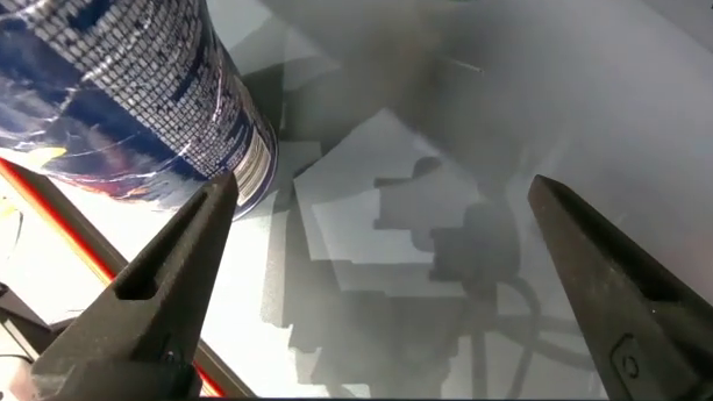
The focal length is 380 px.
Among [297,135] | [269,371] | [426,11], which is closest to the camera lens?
[269,371]

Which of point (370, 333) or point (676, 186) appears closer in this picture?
point (370, 333)

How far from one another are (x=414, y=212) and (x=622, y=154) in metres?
0.130

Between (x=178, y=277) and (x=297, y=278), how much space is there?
10.2 cm

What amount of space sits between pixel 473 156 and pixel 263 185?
112mm

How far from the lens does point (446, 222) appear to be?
194 millimetres

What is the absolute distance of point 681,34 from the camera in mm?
220

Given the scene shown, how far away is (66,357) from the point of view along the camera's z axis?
62mm

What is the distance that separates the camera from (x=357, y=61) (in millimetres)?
211

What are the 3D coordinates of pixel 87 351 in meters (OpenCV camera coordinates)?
(-0.045, 0.025, 0.063)

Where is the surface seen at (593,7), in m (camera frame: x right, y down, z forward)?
(0.151, -0.123, 0.237)

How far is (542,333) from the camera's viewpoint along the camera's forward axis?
7.30 inches

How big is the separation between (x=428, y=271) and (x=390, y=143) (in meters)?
0.069

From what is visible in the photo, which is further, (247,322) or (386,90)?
(386,90)

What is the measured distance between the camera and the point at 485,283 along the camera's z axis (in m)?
0.189

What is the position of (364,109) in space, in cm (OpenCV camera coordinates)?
(0.5, -4.9, 20.4)

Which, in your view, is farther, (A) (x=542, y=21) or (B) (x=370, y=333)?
(A) (x=542, y=21)

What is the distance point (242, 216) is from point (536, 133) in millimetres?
166

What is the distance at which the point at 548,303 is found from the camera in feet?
0.621

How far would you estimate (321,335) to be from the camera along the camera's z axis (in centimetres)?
17.4

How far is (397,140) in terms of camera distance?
202 mm

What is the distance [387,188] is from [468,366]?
93mm

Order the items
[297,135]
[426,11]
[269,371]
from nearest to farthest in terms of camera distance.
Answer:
[269,371] → [297,135] → [426,11]
